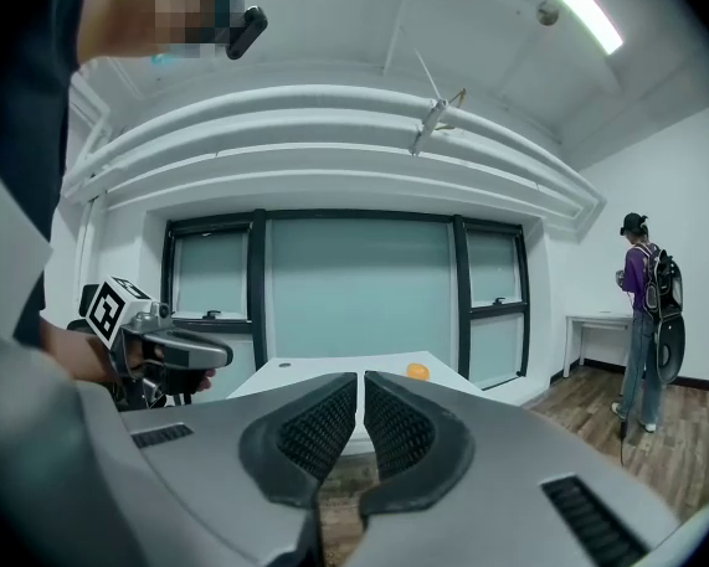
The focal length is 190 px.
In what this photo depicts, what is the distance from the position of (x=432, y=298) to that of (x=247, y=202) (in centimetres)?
170.1

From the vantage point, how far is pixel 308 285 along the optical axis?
147.7 centimetres

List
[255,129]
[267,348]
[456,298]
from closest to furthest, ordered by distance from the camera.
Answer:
[255,129], [267,348], [456,298]

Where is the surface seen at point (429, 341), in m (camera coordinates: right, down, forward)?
(0.660, 0.524, 1.560)

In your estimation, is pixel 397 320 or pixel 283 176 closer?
pixel 283 176

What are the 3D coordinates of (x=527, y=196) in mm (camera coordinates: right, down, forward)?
(1752, -889, 1378)

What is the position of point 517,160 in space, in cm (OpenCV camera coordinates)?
(124.3, -95.0, 99.3)

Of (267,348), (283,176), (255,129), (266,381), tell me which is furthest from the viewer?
(267,348)

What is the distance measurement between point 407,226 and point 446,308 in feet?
2.71

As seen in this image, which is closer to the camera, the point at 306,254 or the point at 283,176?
the point at 283,176

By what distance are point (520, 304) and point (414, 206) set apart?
1597mm

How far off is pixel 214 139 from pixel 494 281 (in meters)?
2.58

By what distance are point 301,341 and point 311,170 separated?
4.231 ft

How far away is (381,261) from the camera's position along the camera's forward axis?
1.55 m

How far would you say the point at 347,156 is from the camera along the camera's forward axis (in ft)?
3.76

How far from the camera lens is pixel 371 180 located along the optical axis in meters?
1.22

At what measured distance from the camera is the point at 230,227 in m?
1.36

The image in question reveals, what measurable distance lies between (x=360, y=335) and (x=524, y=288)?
1872 millimetres

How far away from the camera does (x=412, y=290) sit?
1565mm

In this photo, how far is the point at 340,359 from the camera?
103.1 cm

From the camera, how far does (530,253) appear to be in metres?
1.57

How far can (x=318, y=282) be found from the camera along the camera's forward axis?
1486 millimetres

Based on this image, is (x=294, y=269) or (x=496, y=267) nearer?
(x=294, y=269)
